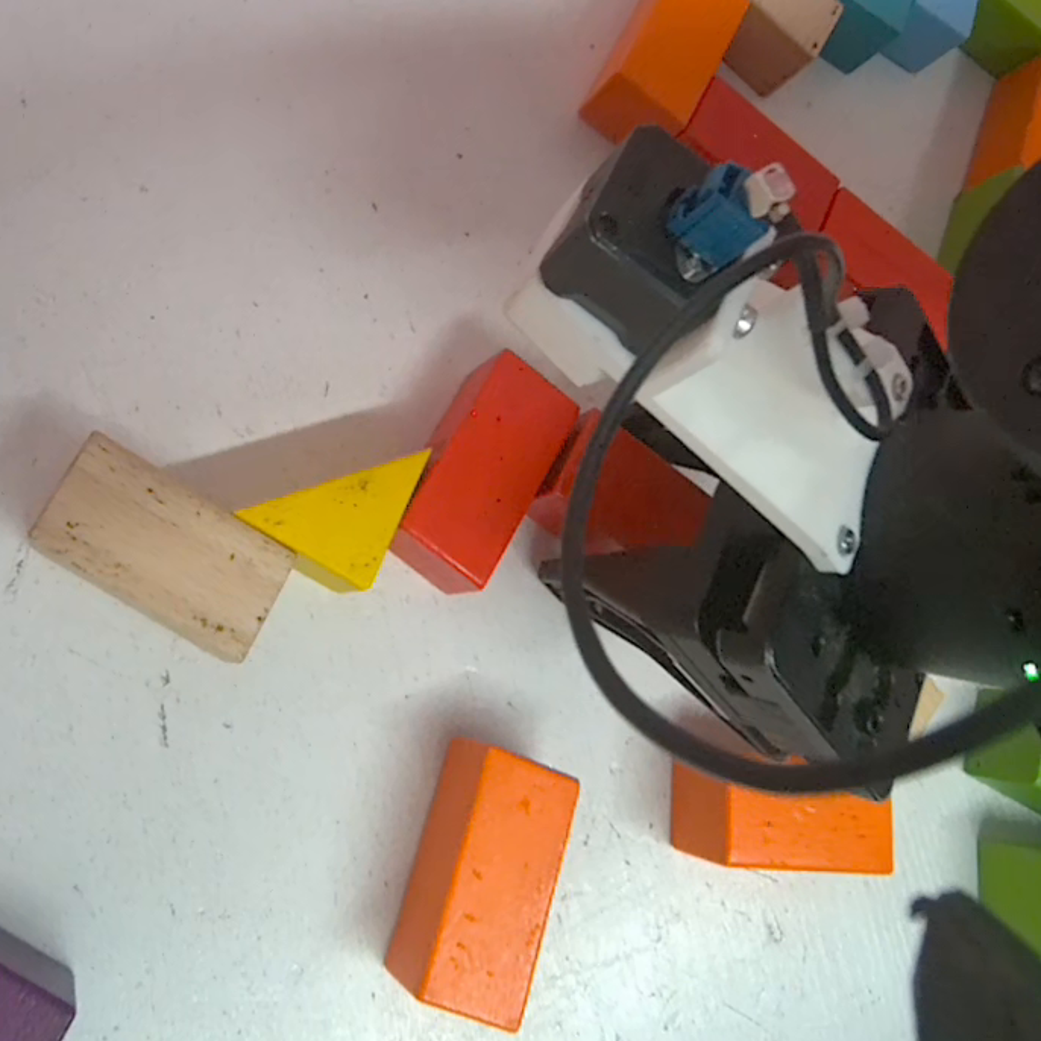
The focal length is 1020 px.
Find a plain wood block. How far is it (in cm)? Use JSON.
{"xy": [129, 530], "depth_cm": 24.8}
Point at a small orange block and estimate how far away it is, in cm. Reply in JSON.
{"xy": [474, 915], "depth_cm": 25.9}
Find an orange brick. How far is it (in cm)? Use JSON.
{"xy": [1029, 113], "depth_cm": 40.0}
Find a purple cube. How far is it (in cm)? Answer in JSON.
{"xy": [28, 985], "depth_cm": 22.4}
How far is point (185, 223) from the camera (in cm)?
30.0
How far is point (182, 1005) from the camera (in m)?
0.257
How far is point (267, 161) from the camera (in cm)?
31.3
